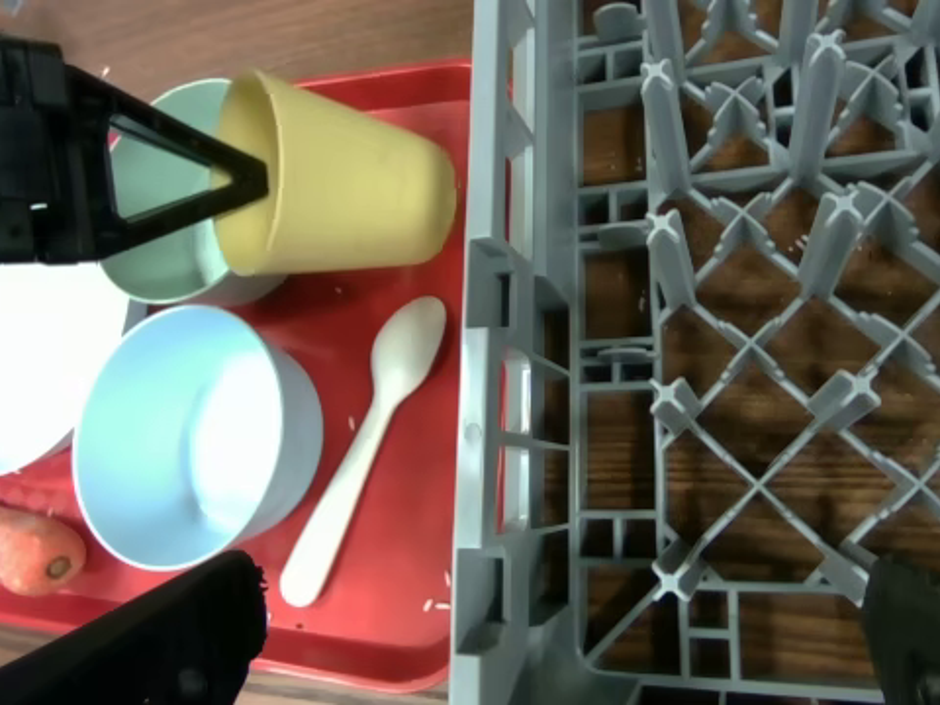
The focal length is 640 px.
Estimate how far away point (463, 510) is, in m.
0.187
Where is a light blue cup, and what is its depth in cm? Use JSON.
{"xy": [200, 431], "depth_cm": 33.6}
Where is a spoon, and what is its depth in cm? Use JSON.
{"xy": [408, 339], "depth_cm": 30.3}
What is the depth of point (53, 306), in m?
0.385
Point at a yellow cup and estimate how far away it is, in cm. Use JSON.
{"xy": [357, 208], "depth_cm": 25.9}
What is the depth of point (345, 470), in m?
0.305
